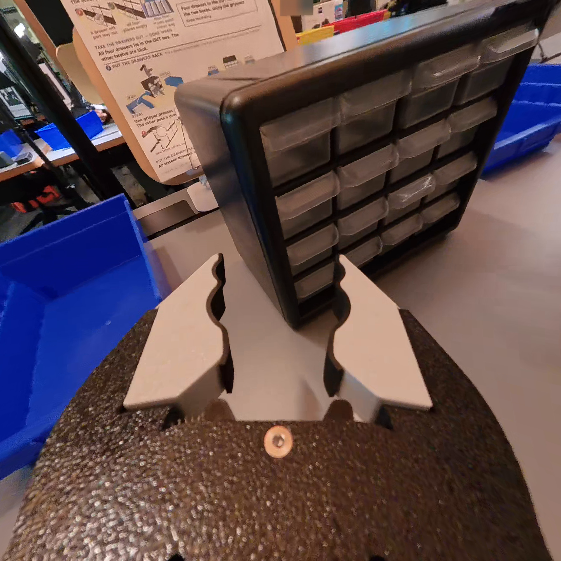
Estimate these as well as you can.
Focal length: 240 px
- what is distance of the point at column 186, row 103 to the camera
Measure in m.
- 0.18 meters.
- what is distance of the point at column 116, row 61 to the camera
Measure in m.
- 0.34 meters.
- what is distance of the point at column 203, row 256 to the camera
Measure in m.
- 0.40 meters.
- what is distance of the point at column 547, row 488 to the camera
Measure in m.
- 0.15 meters.
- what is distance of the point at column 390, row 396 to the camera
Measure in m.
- 0.06 meters.
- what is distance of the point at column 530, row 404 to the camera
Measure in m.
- 0.18 meters.
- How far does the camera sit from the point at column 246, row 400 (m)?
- 0.23 meters.
